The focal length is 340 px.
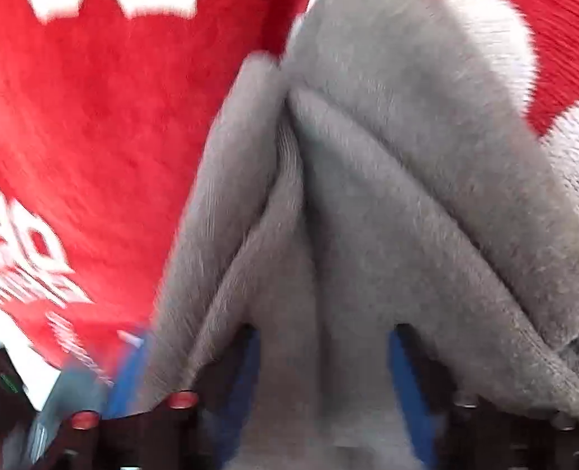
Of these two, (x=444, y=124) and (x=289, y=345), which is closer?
(x=444, y=124)

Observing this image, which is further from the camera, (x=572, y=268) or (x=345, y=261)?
(x=345, y=261)

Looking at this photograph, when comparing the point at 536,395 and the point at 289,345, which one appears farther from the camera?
the point at 289,345

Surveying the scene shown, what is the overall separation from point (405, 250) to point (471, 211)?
1.02 inches

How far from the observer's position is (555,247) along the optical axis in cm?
8.2

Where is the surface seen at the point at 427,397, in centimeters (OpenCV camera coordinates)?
(3.5, 4.3, 7.7)

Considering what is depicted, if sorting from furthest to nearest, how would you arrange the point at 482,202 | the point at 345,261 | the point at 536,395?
the point at 345,261 > the point at 482,202 > the point at 536,395

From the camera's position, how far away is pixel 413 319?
0.11 meters

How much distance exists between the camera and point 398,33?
10.8 centimetres

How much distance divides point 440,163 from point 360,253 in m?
0.04

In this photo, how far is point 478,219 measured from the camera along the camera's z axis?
0.10m

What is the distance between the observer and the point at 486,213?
0.10 metres

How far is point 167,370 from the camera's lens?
103mm

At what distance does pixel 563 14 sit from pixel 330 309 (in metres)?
0.16

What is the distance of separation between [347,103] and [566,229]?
9.3 centimetres

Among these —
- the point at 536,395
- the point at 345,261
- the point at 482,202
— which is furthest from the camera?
the point at 345,261

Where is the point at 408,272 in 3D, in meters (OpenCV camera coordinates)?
(0.040, 0.013, 0.111)

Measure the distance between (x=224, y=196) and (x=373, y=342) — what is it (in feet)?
0.26

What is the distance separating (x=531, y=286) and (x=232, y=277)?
0.10 meters

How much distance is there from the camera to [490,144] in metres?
0.09

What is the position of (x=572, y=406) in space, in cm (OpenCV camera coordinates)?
(7.9, 4.9, 6.3)

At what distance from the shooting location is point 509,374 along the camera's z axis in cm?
8.2

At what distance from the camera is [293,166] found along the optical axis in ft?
0.42
